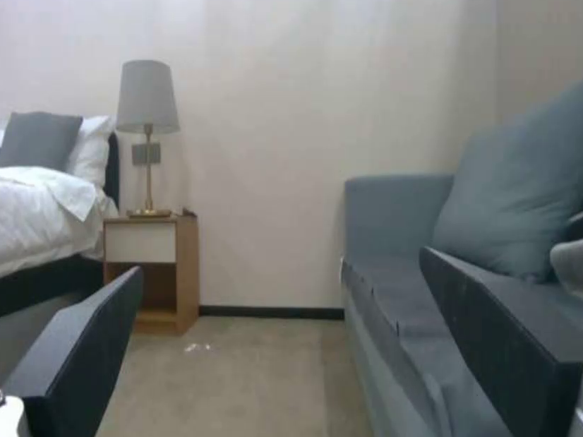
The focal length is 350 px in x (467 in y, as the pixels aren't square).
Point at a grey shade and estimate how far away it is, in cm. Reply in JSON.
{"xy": [147, 97], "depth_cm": 168.4}
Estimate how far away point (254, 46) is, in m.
1.906
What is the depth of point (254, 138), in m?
1.938
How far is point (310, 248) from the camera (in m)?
1.917
